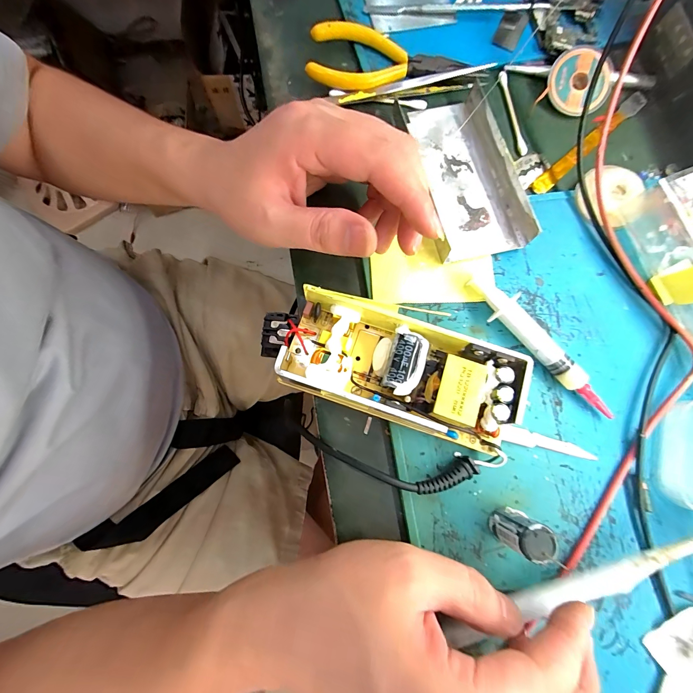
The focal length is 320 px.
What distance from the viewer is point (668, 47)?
0.220m

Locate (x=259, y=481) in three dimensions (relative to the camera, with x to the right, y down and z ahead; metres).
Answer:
(-0.120, 0.186, 0.438)

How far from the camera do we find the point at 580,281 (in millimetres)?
211

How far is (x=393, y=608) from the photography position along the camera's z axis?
129 millimetres

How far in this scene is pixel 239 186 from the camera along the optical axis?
16.6 centimetres

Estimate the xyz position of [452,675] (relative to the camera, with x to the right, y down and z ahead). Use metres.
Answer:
(0.039, 0.119, 0.115)

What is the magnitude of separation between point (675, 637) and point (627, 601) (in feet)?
0.082

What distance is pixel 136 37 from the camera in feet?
3.633

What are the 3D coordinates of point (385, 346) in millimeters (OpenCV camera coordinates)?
(23, 0, 191)

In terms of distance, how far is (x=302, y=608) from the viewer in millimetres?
136

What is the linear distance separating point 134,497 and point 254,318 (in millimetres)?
236

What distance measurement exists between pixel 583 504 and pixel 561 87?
0.283 meters

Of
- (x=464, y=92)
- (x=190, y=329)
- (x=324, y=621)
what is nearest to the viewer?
(x=324, y=621)

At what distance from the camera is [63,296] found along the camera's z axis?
0.247 metres

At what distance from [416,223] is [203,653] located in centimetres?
22.8

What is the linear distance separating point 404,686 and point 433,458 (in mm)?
97

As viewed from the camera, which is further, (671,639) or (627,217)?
(627,217)

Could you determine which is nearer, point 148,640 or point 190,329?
point 148,640

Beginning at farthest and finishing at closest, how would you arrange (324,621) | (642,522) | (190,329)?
1. (190,329)
2. (642,522)
3. (324,621)

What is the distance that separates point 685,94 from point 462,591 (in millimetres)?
347

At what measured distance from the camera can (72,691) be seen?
0.164m

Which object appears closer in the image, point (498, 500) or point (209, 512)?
point (498, 500)

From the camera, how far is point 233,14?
2.887 ft
